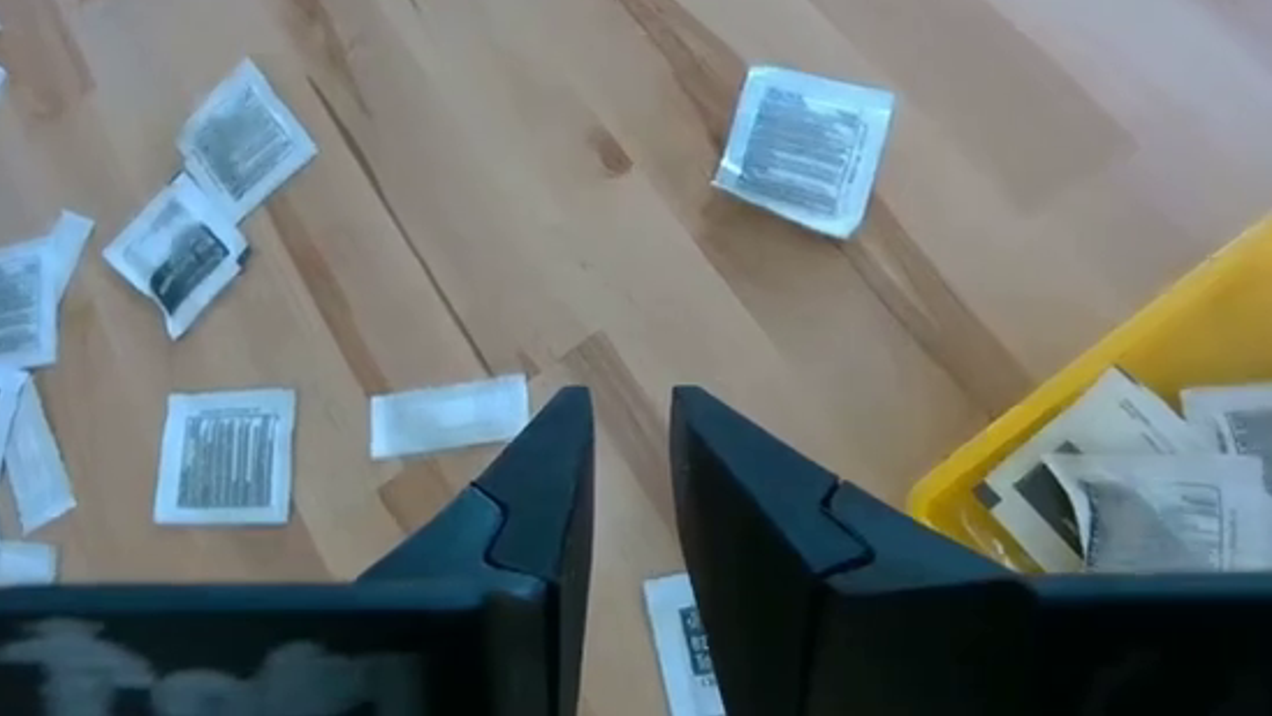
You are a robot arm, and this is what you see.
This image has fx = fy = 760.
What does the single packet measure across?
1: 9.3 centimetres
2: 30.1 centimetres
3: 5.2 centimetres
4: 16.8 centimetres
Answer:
3
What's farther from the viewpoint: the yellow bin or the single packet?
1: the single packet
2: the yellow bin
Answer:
1
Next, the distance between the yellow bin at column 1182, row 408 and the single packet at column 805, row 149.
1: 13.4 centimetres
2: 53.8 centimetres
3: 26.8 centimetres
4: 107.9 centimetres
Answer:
1
